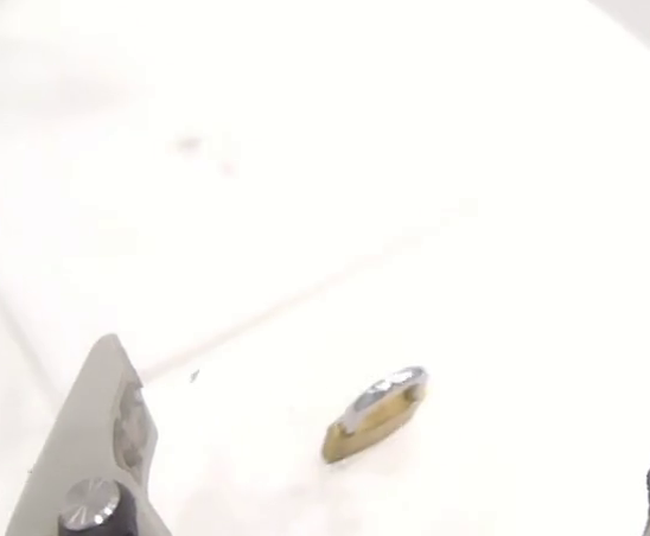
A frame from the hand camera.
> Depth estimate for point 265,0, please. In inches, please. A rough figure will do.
16
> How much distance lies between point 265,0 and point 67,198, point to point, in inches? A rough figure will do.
8
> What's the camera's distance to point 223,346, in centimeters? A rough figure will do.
26
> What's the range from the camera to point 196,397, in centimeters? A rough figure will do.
25
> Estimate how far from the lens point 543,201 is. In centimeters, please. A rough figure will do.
34
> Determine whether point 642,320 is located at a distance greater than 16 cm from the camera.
yes
